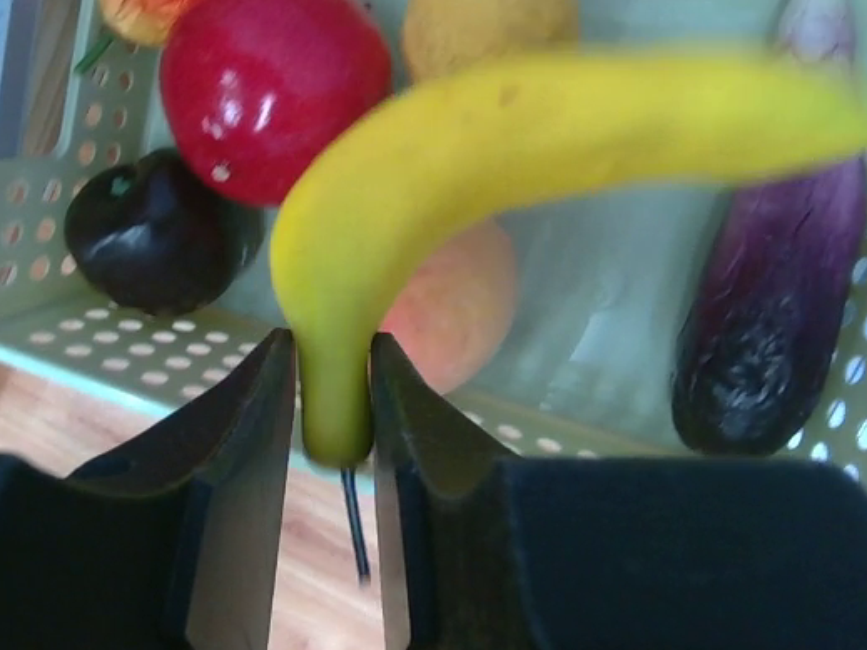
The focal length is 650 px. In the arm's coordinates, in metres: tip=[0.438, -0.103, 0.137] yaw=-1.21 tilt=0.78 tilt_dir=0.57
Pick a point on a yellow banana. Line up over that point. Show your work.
Yellow banana: pixel (510, 132)
Where the gripper would land: (331, 348)
Gap right in the image ≈ 0.039 m
Gap up in the image ≈ 0.048 m
Image right, in the arm's axes = (cos(yaw), sin(yaw)) = (cos(-1.21), sin(-1.21)) = (0.353, -0.936)
Image up, in the arm's axes = (-sin(yaw), cos(yaw)) = (0.936, 0.353)
Move = gap right * image right + gap up * image up = 0.039 * (0.353, -0.936) + 0.048 * (0.936, 0.353) = (0.059, -0.020) m
Target = tip + move = (0.438, -0.103) + (0.059, -0.020) = (0.497, -0.123) m
Distance to move = sqrt(0.059^2 + (-0.020)^2) = 0.062 m
Already lined up (within 0.02 m)? 0.062 >= 0.02, so no
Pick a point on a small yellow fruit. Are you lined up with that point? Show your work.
Small yellow fruit: pixel (488, 0)
Where the gripper would land: (331, 348)
Gap right in the image ≈ 0.033 m
Gap up in the image ≈ 0.091 m
Image right, in the arm's axes = (cos(yaw), sin(yaw)) = (cos(-1.21), sin(-1.21)) = (0.353, -0.936)
Image up, in the arm's axes = (-sin(yaw), cos(yaw)) = (0.936, 0.353)
Move = gap right * image right + gap up * image up = 0.033 * (0.353, -0.936) + 0.091 * (0.936, 0.353) = (0.097, 0.001) m
Target = tip + move = (0.438, -0.103) + (0.097, 0.001) = (0.535, -0.102) m
Distance to move = sqrt(0.097^2 + 0.001^2) = 0.097 m
Lined up (within 0.02 m)? 0.097 >= 0.02, so no
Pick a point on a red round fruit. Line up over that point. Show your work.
Red round fruit: pixel (273, 66)
Where the gripper would land: (331, 348)
Gap right in the image ≈ -0.029 m
Gap up in the image ≈ 0.073 m
Image right, in the arm's axes = (cos(yaw), sin(yaw)) = (cos(-1.21), sin(-1.21)) = (0.353, -0.936)
Image up, in the arm's axes = (-sin(yaw), cos(yaw)) = (0.936, 0.353)
Move = gap right * image right + gap up * image up = -0.029 * (0.353, -0.936) + 0.073 * (0.936, 0.353) = (0.058, 0.053) m
Target = tip + move = (0.438, -0.103) + (0.058, 0.053) = (0.496, -0.050) m
Distance to move = sqrt(0.058^2 + 0.053^2) = 0.079 m
Already lined up (within 0.02 m)? 0.079 >= 0.02, so no
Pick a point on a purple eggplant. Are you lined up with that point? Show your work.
Purple eggplant: pixel (759, 335)
Where the gripper would land: (331, 348)
Gap right in the image ≈ 0.117 m
Gap up in the image ≈ -0.007 m
Image right, in the arm's axes = (cos(yaw), sin(yaw)) = (cos(-1.21), sin(-1.21)) = (0.353, -0.936)
Image up, in the arm's axes = (-sin(yaw), cos(yaw)) = (0.936, 0.353)
Move = gap right * image right + gap up * image up = 0.117 * (0.353, -0.936) + (-0.007) * (0.936, 0.353) = (0.035, -0.112) m
Target = tip + move = (0.438, -0.103) + (0.035, -0.112) = (0.473, -0.215) m
Distance to move = sqrt(0.035^2 + (-0.112)^2) = 0.117 m
Lined up (within 0.02 m)? 0.117 >= 0.02, so no
